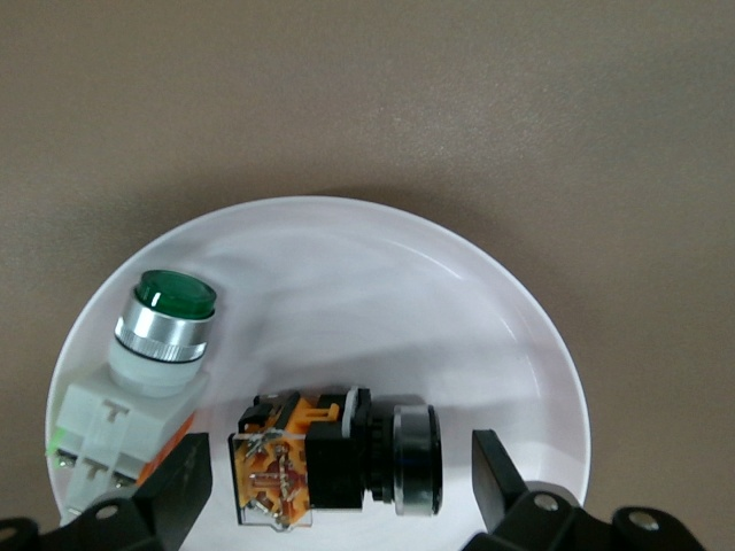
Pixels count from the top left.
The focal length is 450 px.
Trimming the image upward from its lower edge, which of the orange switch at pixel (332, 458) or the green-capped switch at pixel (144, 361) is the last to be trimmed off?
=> the green-capped switch
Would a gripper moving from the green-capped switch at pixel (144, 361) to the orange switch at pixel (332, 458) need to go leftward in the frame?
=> no
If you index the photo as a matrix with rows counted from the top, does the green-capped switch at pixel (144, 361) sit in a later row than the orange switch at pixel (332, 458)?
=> no
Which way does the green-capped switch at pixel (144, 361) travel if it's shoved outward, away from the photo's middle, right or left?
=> left
